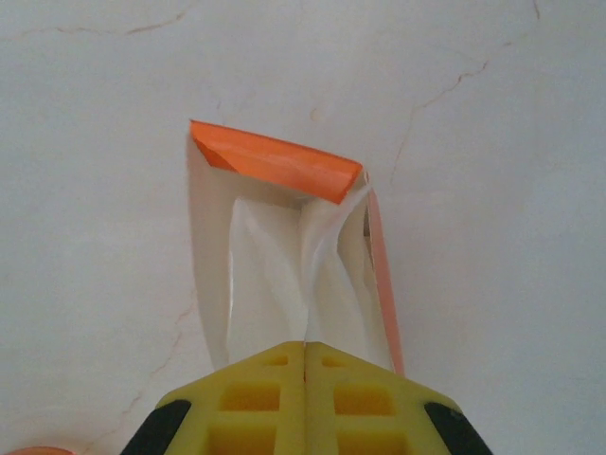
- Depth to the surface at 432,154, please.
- 23.2 centimetres from the camera.
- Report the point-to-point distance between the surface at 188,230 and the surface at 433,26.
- Roughly 20.5 centimetres.
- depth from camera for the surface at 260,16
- It's about 24.3 centimetres away.
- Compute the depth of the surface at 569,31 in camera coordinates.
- The surface at 569,31 sits about 23.5 centimetres away.
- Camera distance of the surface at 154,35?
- 24.5 centimetres or so.
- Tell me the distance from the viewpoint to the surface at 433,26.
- It's about 23.9 centimetres away.
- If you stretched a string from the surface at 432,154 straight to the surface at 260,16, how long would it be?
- roughly 14.4 centimetres
